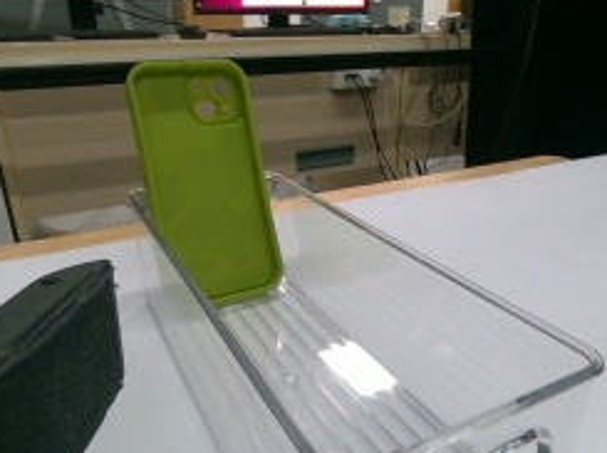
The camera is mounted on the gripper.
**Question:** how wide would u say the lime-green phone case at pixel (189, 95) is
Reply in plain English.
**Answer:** Approximately 7.4 cm.

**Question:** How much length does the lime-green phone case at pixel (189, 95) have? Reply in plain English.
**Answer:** Roughly 15.3 cm.

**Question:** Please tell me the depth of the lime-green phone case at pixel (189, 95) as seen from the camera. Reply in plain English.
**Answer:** I'd estimate 34.1 cm.

